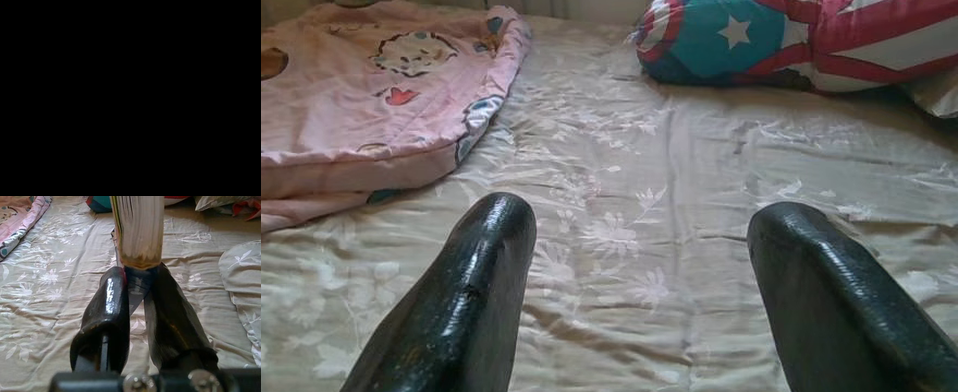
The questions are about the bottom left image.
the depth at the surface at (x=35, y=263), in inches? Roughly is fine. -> 26in
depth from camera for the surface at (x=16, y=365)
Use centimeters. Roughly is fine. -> 40cm
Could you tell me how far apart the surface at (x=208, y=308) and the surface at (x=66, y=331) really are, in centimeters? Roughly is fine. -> 41cm
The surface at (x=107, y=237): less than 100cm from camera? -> Yes
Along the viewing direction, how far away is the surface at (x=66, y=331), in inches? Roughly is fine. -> 18in
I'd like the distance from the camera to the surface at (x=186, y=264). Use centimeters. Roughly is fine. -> 60cm
